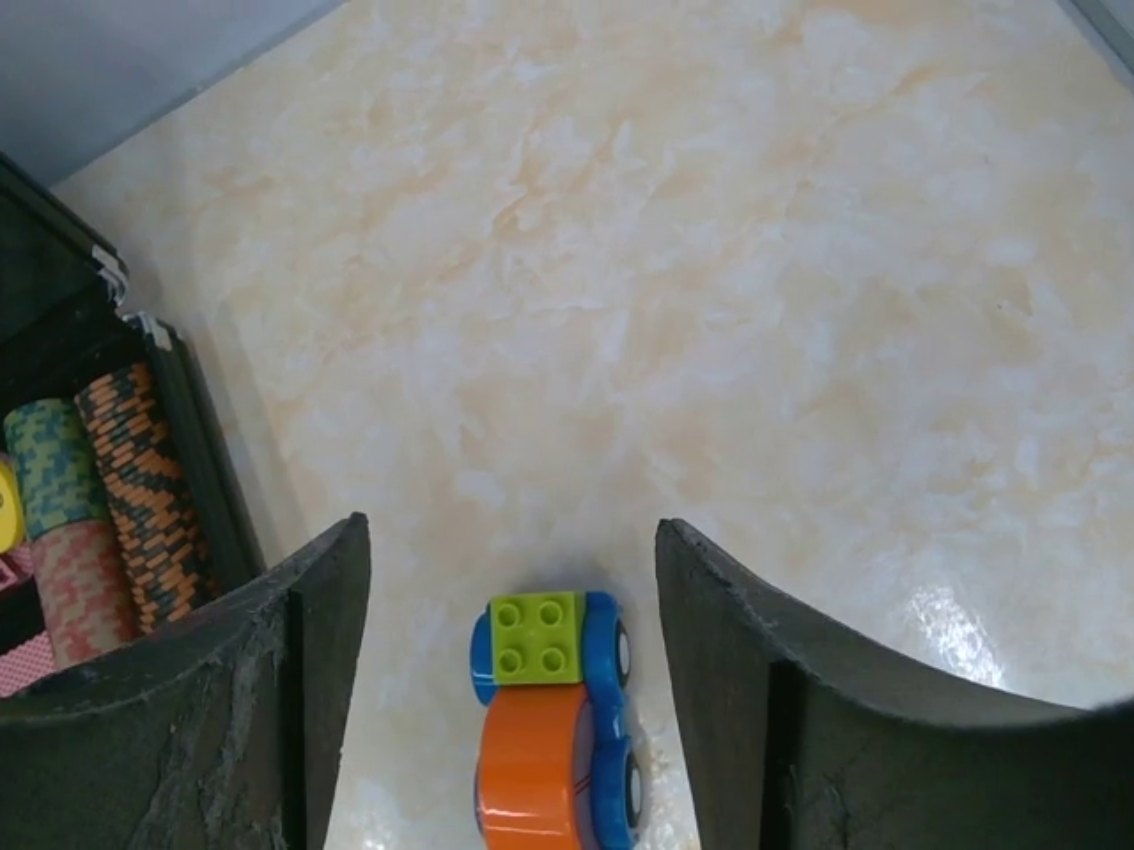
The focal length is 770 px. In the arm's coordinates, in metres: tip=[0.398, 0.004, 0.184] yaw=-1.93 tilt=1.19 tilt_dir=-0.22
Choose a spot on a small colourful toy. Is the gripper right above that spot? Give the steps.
Small colourful toy: pixel (560, 801)
Going straight down, the gripper lands at: (660, 601)
Gap right in the image: about -0.025 m
Gap up in the image: about -0.066 m
Image right, in the arm's axes = (cos(yaw), sin(yaw)) = (cos(-1.93), sin(-1.93)) = (-0.352, -0.936)
Image up, in the arm's axes = (-sin(yaw), cos(yaw)) = (0.936, -0.352)
Move = gap right * image right + gap up * image up = -0.025 * (-0.352, -0.936) + (-0.066) * (0.936, -0.352) = (-0.053, 0.047) m
Goal = tip + move = (0.398, 0.004) + (-0.053, 0.047) = (0.345, 0.051) m
Distance to move = sqrt((-0.053)^2 + 0.047^2) = 0.071 m
Lined up (within 0.02 m)? 0.071 >= 0.02, so no
